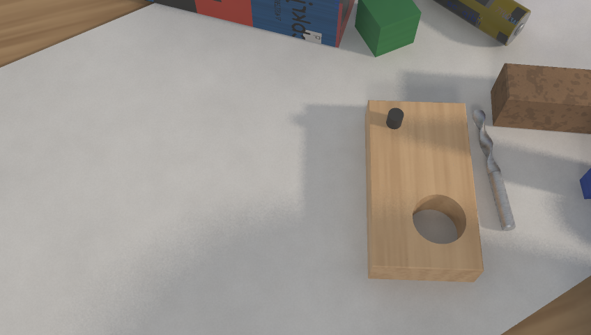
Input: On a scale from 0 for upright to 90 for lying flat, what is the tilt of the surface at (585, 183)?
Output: 0°
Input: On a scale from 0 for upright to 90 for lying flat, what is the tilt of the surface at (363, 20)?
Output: 0°
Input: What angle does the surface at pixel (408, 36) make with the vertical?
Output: 0°
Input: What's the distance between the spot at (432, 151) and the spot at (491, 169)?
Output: 3.2 cm
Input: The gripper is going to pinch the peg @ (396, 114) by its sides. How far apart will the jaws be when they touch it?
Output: 0.7 cm
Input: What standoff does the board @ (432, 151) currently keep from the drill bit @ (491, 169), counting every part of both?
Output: 0.7 cm
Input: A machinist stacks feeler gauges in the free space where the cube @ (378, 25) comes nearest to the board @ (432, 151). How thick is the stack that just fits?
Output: 3.8 cm
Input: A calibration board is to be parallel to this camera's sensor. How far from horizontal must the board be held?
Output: 28°
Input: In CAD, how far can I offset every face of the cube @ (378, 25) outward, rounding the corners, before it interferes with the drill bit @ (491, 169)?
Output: 5.2 cm
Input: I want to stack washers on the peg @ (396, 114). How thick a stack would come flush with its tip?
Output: 0.7 cm
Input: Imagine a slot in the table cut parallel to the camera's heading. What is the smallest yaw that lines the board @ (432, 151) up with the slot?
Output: 2°
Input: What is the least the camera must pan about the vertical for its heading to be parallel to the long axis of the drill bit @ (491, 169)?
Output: 5°
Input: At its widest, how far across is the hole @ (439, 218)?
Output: 2.3 cm
